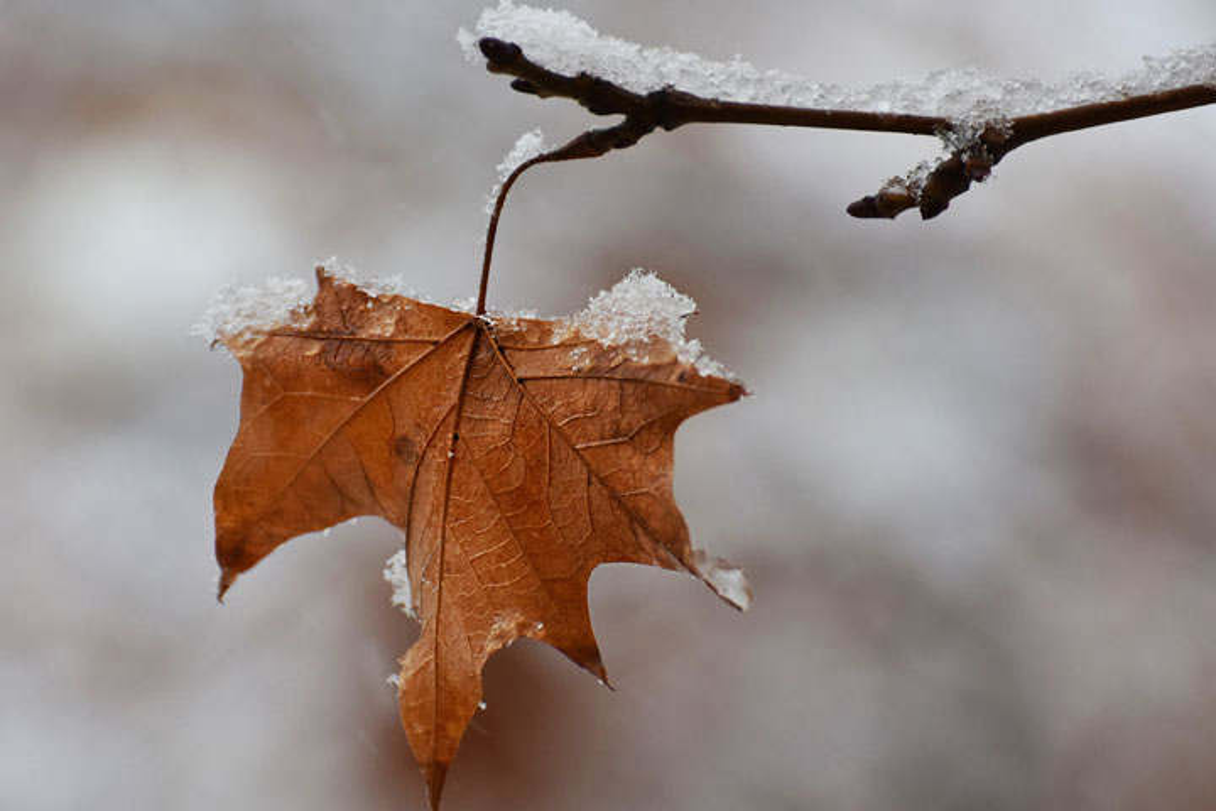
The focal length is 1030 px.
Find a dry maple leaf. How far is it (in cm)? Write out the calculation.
Location: (468, 470)
Endpoints: (240, 424), (742, 576)
Apparent span = sqrt((742 - 240)**2 + (576 - 424)**2) = 525 px
Actual span ~ 8.4 cm
Depth = focal length * actual span / apparent span = 1030 * 8.4 / 525 = 16.5 cm
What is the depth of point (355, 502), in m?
0.175
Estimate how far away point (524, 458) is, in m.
0.162
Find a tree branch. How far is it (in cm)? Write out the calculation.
Location: (874, 205)
Endpoints: (488, 68), (1208, 103)
Apparent span = sqrt((1208 - 488)**2 + (103 - 68)**2) = 721 px
Actual span ~ 9.7 cm
Depth = focal length * actual span / apparent span = 1030 * 9.7 / 721 = 13.9 cm
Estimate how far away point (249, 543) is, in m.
0.167
